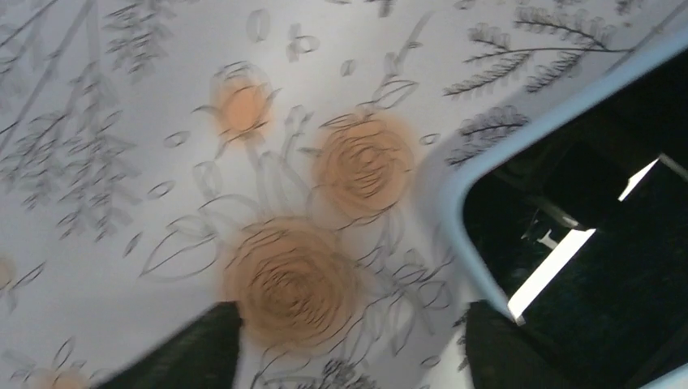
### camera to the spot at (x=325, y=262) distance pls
Approx. 10.2 cm.

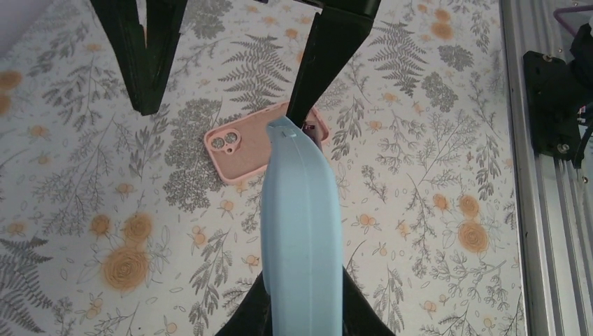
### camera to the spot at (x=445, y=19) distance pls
Approx. 53.9 cm.

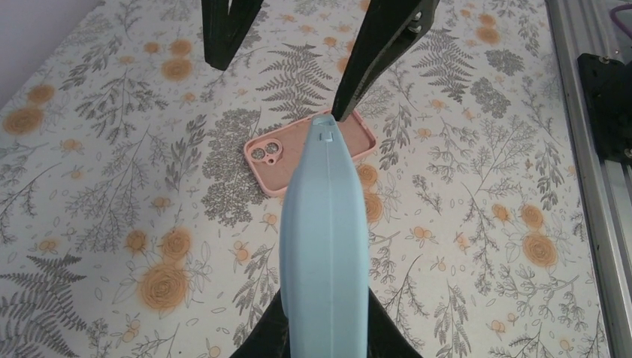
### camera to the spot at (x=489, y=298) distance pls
Approx. 33.3 cm.

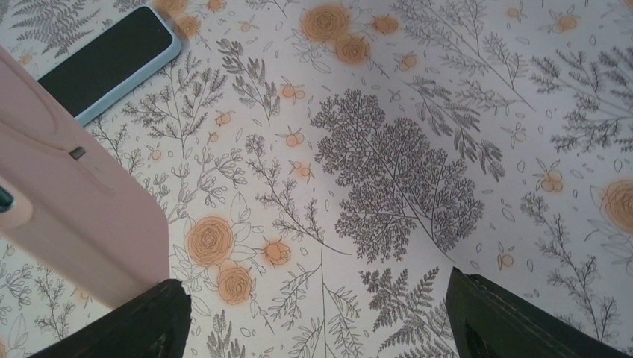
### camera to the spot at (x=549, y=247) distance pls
Approx. 21.6 cm.

